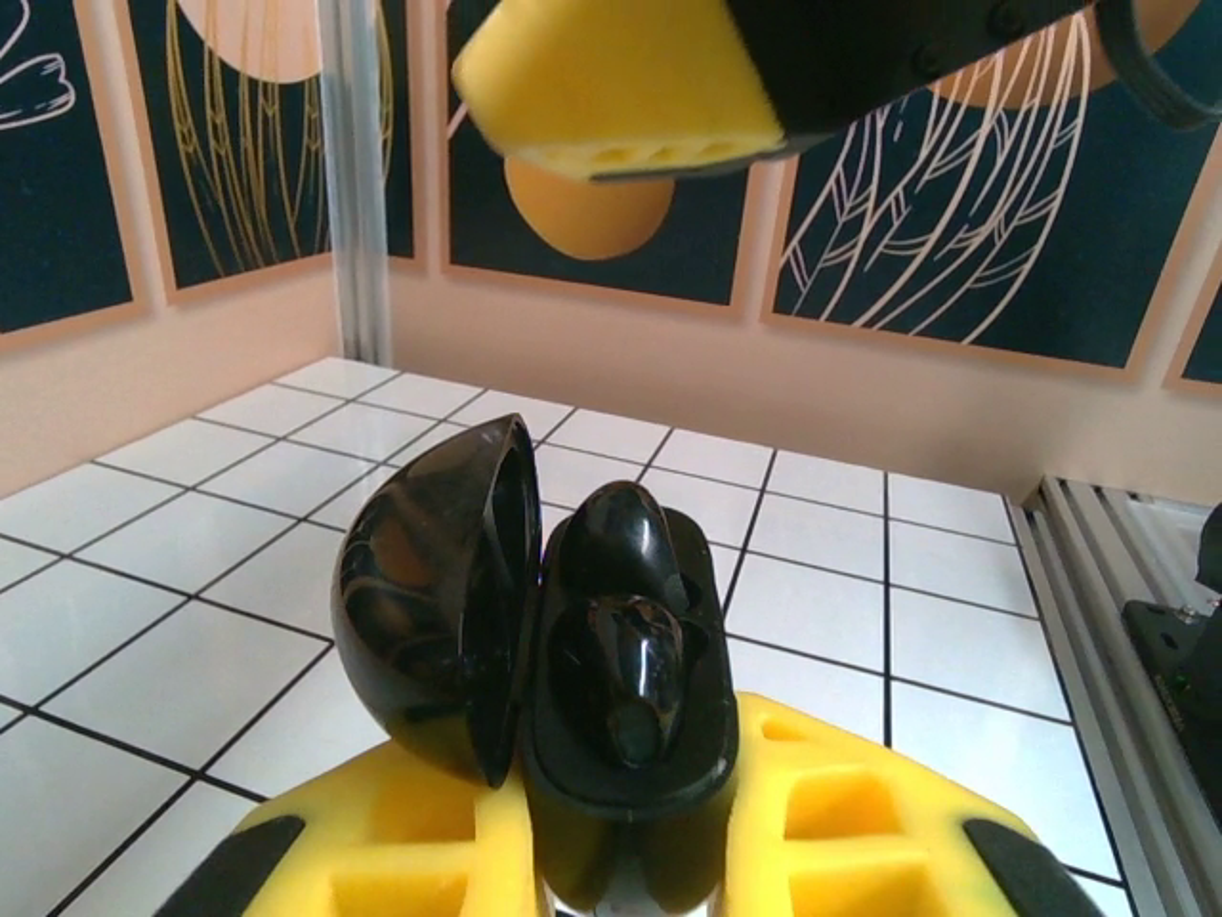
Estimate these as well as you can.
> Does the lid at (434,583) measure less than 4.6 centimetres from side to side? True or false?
true
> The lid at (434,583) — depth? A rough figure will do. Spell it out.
six centimetres
